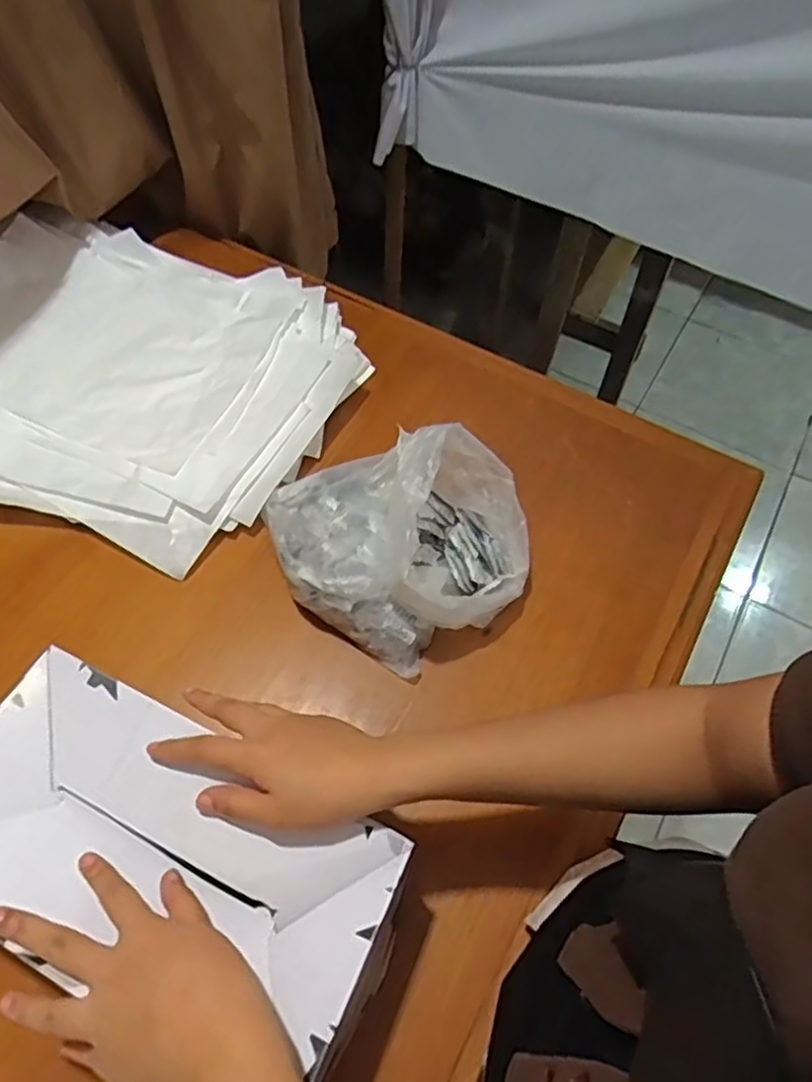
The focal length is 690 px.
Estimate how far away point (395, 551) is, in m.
0.522
